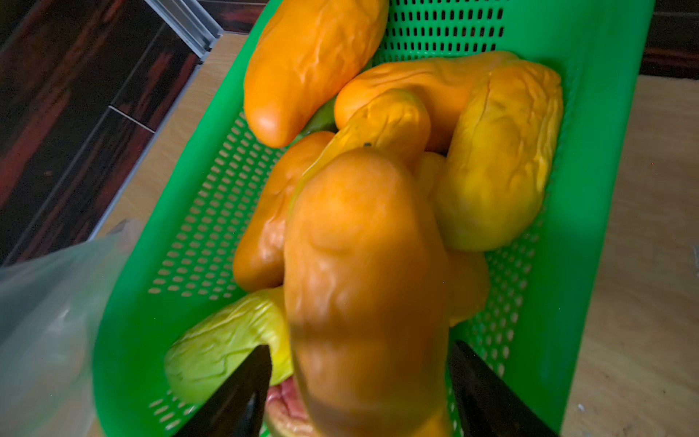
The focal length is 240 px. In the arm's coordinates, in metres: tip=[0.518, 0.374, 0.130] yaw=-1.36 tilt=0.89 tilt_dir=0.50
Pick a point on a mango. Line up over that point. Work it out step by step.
Mango: at (362, 283)
Going straight down, the gripper lands at: (355, 356)
Offset right in the picture ~ 0.009 m
Offset up in the picture ~ 0.023 m
Picture right, in the arm's axes = (cos(yaw), sin(yaw)) = (cos(-1.36), sin(-1.36)) = (0.209, -0.978)
Picture up, in the arm's axes = (-sin(yaw), cos(yaw)) = (0.978, 0.209)
Move = offset right * picture right + offset up * picture up = 0.009 * (0.209, -0.978) + 0.023 * (0.978, 0.209) = (0.024, -0.004) m
Goal = tip + move = (0.518, 0.374) + (0.024, -0.004) = (0.542, 0.370) m
Length of the move = sqrt(0.024**2 + (-0.004)**2) = 0.024 m
Lined up before moving (within 0.02 m)? 0.024 >= 0.02, so no
